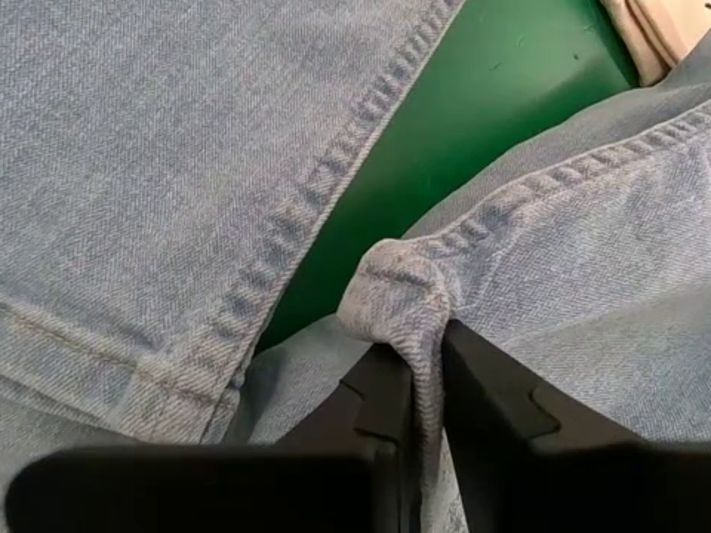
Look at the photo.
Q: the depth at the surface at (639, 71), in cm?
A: ~28.0 centimeters.
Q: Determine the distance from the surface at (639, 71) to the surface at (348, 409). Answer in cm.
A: ~30.6 centimeters.
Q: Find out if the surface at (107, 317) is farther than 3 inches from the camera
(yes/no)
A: Yes.
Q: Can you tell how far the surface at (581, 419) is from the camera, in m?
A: ~0.061 meters.
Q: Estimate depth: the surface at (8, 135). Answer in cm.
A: ~11.8 centimeters.
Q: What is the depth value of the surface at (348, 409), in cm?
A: ~6.5 centimeters.
